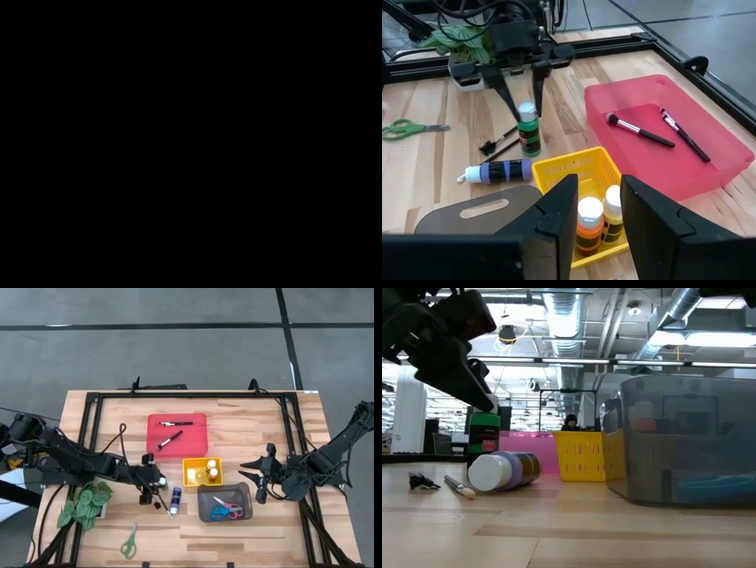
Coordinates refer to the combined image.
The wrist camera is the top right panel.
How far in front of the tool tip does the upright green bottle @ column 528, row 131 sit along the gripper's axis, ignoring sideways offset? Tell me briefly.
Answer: The upright green bottle @ column 528, row 131 is 28.2 cm ahead.
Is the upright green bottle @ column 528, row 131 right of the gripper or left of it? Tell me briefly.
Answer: My answer: left.
